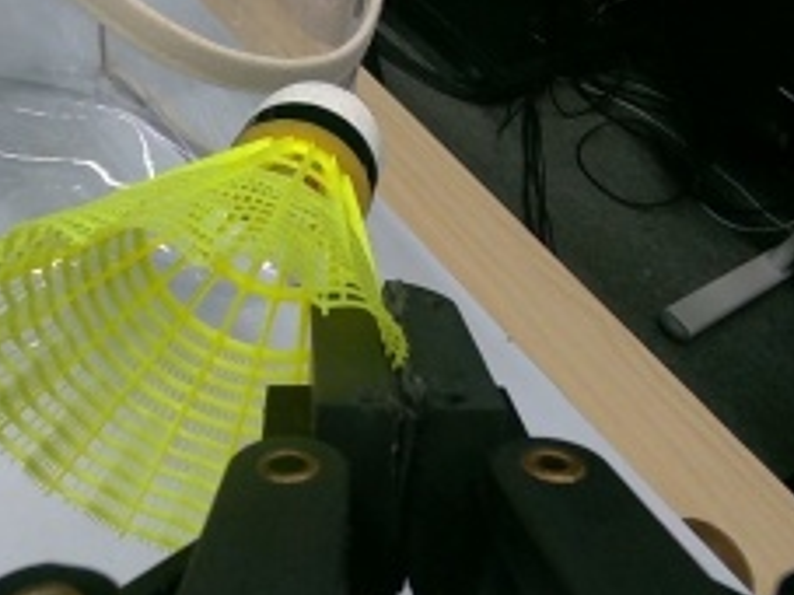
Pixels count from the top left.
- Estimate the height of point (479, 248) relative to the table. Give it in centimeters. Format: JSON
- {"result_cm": 0.0}
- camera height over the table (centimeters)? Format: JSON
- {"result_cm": 30.6}
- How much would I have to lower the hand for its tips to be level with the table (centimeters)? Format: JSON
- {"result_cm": 22.2}
